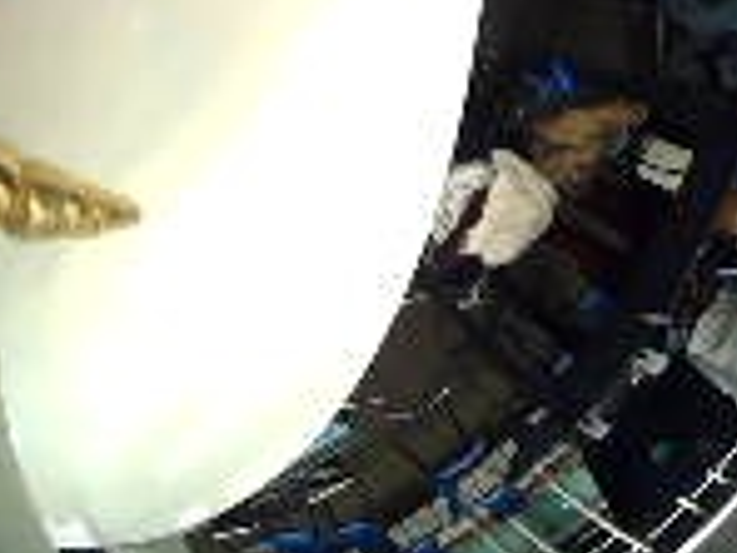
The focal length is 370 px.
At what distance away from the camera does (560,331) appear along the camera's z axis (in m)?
1.284

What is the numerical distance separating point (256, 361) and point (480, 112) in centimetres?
113.1

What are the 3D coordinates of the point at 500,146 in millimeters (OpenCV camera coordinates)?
(398, -357, 1046)

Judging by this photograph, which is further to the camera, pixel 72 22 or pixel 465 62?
pixel 465 62

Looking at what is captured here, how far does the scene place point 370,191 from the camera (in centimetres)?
13.9

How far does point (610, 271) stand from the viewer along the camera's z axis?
1302mm

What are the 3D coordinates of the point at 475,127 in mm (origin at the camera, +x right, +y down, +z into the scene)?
(346, -448, 1105)

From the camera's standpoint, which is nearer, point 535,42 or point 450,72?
point 450,72

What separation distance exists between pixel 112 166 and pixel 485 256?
1181 millimetres

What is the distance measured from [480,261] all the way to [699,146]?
0.794 m

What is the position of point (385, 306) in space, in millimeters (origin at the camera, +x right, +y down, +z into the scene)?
(8, 15, 197)

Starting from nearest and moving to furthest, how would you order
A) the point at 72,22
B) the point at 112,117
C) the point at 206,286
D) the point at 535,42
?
the point at 72,22, the point at 112,117, the point at 206,286, the point at 535,42

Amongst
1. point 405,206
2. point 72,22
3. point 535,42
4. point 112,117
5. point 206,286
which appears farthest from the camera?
point 535,42

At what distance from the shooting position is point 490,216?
3.381 feet

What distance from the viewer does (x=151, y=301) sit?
0.127 meters

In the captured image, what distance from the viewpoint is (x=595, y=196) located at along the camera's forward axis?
4.557 feet

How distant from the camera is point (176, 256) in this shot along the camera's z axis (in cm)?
11.9

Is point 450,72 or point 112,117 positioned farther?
point 450,72

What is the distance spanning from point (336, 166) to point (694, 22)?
107.2 cm

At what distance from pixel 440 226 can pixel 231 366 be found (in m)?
0.979

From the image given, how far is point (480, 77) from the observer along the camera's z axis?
111.6cm

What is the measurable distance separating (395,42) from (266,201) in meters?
0.067

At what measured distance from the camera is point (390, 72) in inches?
4.22
